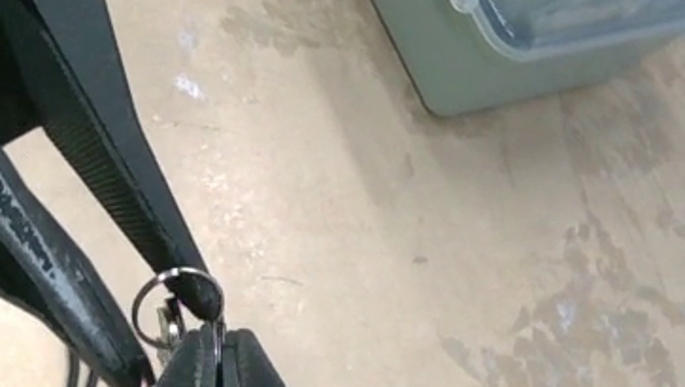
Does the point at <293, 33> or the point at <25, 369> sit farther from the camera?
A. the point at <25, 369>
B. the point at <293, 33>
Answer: B
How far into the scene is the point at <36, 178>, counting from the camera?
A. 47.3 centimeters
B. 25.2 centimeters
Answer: A
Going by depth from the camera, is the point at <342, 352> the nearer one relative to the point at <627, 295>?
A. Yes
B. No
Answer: A
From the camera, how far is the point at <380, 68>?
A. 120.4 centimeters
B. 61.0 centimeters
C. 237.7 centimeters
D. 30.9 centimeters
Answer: B
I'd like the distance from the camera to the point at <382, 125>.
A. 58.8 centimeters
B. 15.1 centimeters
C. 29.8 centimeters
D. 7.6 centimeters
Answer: A
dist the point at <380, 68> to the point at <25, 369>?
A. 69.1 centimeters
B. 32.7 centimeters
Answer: B
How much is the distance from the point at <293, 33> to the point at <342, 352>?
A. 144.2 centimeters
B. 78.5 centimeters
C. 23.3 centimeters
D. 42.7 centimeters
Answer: C
